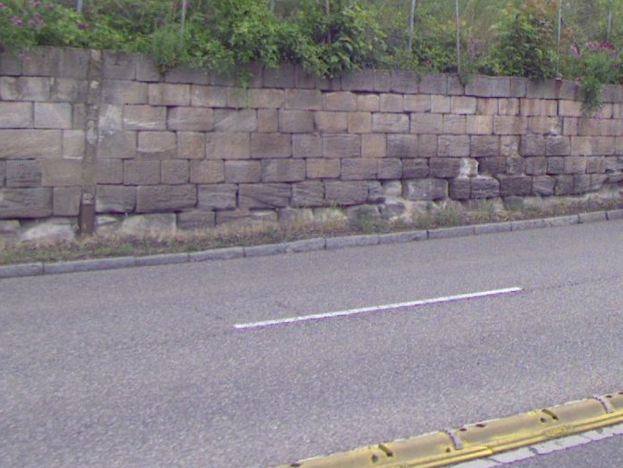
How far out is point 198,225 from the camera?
1055cm

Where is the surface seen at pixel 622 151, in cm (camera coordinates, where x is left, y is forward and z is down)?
(-543, 1483, -136)

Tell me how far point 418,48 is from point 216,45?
325cm

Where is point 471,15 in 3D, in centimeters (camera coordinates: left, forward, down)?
(-271, 1437, -353)

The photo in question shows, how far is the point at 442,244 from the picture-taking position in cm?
1073

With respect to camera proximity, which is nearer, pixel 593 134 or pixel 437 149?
pixel 437 149

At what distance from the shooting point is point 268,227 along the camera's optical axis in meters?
10.9

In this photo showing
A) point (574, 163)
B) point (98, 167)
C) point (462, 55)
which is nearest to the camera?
point (98, 167)

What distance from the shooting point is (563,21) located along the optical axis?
15031mm

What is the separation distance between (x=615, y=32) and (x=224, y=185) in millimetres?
9161

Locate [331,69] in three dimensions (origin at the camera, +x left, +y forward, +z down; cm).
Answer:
(-26, 1132, -206)

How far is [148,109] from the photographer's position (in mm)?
10266

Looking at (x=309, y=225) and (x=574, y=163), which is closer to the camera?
(x=309, y=225)

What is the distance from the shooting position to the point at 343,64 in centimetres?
1143

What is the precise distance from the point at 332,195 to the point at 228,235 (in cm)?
164

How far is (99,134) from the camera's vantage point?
395 inches

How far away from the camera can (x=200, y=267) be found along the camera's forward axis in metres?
9.33

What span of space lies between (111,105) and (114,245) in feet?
5.00

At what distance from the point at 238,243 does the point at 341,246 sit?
1.26 metres

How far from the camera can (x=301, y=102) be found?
11.2m

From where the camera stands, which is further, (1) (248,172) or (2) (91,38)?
(1) (248,172)

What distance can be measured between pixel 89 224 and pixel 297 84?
305cm

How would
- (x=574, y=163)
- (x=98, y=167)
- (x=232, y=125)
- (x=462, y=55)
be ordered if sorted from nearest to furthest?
1. (x=98, y=167)
2. (x=232, y=125)
3. (x=462, y=55)
4. (x=574, y=163)
